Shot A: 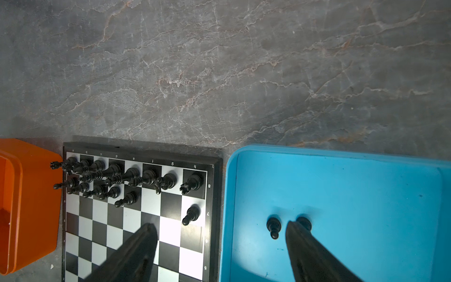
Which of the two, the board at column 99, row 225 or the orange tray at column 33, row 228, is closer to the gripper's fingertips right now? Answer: The board
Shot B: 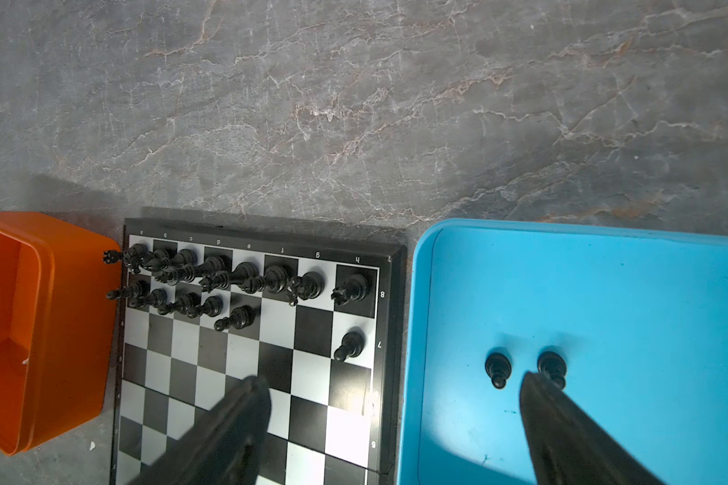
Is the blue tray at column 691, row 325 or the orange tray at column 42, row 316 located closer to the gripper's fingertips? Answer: The blue tray
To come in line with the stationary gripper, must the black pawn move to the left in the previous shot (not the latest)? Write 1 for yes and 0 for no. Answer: 1
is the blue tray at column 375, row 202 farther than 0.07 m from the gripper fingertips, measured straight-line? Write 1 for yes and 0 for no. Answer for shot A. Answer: 1
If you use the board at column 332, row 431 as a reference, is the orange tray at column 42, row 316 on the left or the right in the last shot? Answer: Left
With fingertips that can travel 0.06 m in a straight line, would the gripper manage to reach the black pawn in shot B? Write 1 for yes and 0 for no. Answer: 0
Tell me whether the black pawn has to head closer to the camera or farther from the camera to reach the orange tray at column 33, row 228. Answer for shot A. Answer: Farther
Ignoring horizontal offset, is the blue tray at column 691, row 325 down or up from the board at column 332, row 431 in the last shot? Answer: Up
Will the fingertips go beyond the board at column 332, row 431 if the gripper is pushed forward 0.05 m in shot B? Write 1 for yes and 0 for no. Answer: 0
